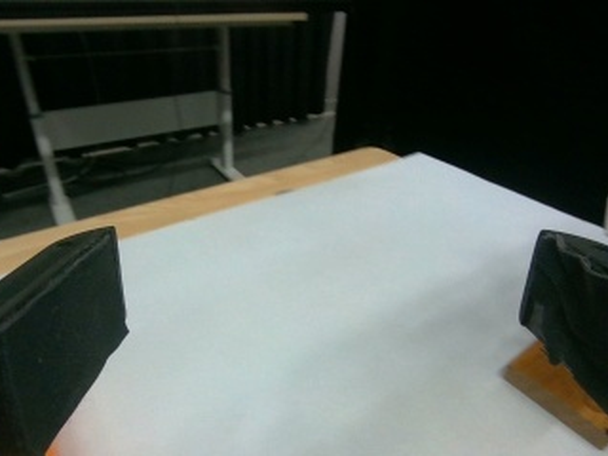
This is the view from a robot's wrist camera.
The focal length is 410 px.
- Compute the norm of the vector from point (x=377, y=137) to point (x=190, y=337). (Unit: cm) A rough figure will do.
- approx. 129 cm
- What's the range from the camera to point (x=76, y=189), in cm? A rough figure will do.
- approx. 177 cm
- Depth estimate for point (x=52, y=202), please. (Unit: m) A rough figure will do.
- approx. 1.57 m
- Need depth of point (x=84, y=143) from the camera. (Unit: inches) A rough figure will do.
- approx. 63 in
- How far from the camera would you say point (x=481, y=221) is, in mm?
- approx. 506 mm
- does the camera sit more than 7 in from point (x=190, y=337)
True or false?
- true
